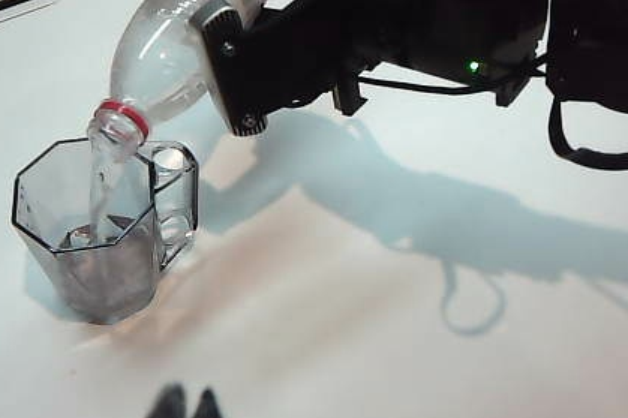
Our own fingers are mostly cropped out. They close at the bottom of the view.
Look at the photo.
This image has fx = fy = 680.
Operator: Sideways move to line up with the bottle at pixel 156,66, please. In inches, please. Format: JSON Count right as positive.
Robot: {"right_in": -1.9}
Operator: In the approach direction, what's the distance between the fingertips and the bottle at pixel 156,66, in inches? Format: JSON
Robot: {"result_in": 11.1}
